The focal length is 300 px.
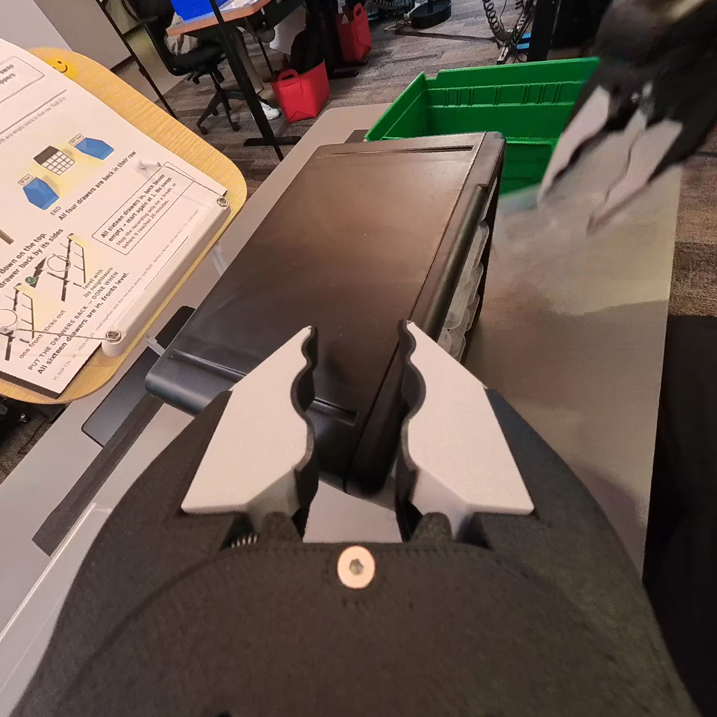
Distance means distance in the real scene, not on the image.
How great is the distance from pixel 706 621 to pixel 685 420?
165 mm

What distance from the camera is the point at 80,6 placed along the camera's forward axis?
3182 millimetres

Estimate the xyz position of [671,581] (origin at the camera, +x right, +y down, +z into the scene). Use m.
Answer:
(0.250, 0.179, 0.241)

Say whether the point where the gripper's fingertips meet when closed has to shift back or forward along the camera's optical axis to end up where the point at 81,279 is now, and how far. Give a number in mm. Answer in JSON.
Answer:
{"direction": "forward", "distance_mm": 133}

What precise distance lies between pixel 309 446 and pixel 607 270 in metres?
0.465

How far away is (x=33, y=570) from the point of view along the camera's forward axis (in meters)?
0.376

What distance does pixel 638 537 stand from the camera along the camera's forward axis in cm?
25.2

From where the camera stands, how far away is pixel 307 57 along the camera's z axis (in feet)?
7.444

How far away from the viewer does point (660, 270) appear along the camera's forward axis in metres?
0.362

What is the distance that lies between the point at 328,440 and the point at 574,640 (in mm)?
102

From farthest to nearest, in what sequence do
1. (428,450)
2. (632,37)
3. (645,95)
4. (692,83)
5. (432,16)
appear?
(432,16), (645,95), (692,83), (632,37), (428,450)

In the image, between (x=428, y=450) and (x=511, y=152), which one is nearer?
(x=428, y=450)

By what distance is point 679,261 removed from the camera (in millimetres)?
1071

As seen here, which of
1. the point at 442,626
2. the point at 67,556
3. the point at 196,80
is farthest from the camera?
the point at 196,80

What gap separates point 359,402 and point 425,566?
3.65 inches

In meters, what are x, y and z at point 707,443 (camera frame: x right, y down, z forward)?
(0.323, 0.079, 0.278)

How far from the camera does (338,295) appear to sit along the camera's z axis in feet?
0.576

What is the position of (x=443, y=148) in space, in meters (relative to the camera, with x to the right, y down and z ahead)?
(0.063, -0.154, 0.222)

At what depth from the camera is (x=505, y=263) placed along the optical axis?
0.425 m

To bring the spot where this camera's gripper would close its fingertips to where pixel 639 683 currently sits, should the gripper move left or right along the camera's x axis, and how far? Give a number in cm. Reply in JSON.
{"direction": "right", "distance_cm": 3.8}

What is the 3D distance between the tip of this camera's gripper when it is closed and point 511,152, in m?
0.409

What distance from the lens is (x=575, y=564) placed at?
53mm

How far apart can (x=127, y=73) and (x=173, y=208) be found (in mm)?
5579

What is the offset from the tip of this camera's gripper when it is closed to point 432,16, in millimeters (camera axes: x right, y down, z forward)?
(667, -3065, 2556)

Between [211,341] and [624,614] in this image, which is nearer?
[624,614]

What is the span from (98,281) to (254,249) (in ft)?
0.620
